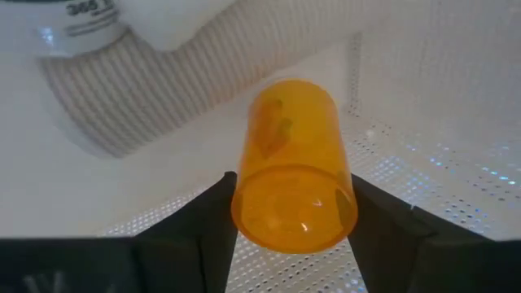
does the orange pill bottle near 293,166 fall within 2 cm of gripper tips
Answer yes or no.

No.

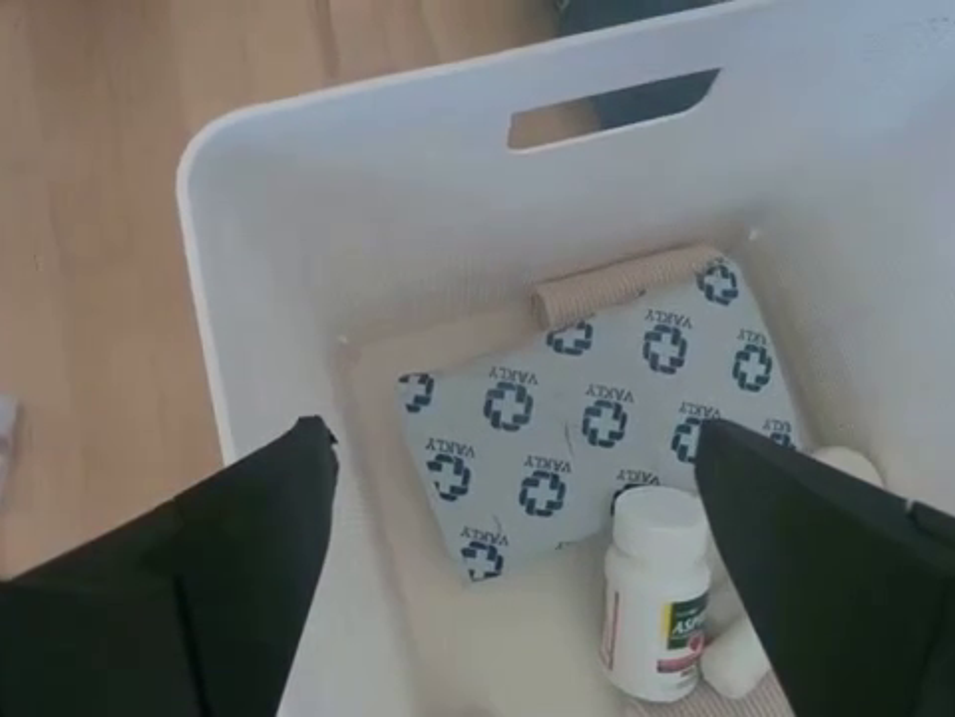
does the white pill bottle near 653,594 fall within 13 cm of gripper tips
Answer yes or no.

No.

